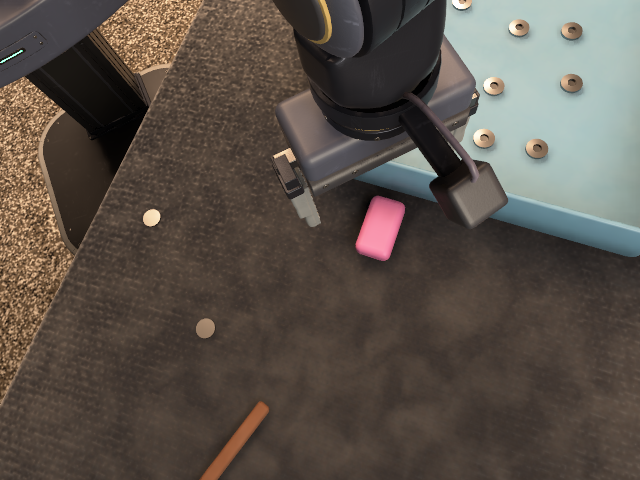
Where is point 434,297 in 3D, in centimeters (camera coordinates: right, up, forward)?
(12.4, -6.2, 51.5)

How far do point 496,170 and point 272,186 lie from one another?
0.262 metres

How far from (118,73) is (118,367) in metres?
0.800

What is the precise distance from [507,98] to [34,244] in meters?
1.419

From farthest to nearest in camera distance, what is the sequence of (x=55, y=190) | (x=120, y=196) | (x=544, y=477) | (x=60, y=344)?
(x=55, y=190)
(x=120, y=196)
(x=60, y=344)
(x=544, y=477)

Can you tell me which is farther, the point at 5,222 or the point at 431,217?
the point at 5,222

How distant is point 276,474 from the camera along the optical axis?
484 millimetres

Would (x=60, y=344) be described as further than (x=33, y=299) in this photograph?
No

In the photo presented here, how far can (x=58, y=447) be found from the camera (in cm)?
51.9

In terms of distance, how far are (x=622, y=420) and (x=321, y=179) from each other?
1.305 ft

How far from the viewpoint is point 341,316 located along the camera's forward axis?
52.2 centimetres

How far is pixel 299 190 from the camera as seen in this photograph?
31.7cm

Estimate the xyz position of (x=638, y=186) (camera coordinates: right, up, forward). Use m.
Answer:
(0.345, 0.058, 0.515)

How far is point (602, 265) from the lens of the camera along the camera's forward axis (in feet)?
1.651

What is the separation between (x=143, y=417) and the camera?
51.7 centimetres

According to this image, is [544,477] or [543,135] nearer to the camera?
[544,477]

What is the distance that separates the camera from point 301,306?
53.1cm

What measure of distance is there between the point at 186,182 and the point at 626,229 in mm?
482

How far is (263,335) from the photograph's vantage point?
1.728 feet

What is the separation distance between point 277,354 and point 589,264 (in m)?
0.348

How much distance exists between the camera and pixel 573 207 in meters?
0.517

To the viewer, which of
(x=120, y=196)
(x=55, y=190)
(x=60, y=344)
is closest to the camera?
(x=60, y=344)

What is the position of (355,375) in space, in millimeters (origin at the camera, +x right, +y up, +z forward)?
(38, -143, 502)
